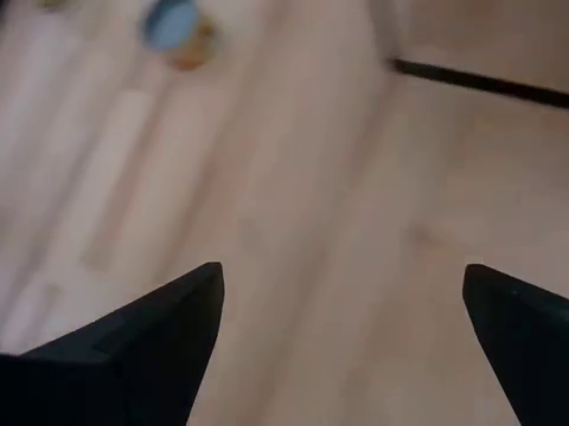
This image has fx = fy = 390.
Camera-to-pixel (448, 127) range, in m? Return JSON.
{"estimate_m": 0.276}
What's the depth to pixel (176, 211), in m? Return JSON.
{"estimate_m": 0.353}
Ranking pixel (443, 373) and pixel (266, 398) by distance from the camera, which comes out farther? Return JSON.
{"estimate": "pixel (266, 398)"}
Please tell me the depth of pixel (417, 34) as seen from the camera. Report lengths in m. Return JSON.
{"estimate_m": 0.299}
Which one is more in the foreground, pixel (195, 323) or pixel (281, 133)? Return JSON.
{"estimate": "pixel (195, 323)"}
